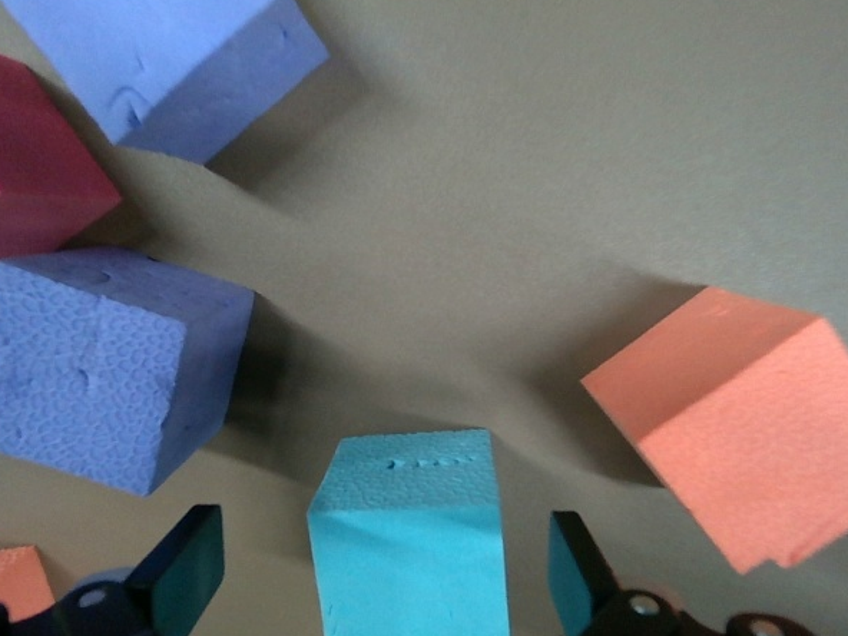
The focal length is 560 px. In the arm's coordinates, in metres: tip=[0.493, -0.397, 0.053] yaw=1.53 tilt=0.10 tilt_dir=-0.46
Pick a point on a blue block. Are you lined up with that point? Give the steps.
Blue block: pixel (410, 552)
Where the gripper would land: (386, 538)
Offset right in the image ≈ 0.007 m
Offset up in the image ≈ -0.001 m
Image right, in the arm's axes = (cos(yaw), sin(yaw)) = (cos(1.53), sin(1.53)) = (0.041, 0.999)
Image up, in the arm's axes = (-sin(yaw), cos(yaw)) = (-0.999, 0.041)
Move = offset right * image right + offset up * image up = 0.007 * (0.041, 0.999) + (-0.001) * (-0.999, 0.041) = (0.001, 0.007) m
Goal = tip + move = (0.493, -0.397) + (0.001, 0.007) = (0.494, -0.390) m
Length of the move = sqrt(0.001^2 + 0.007^2) = 0.007 m
Lined up (within 0.02 m)? 0.007 < 0.02, so yes
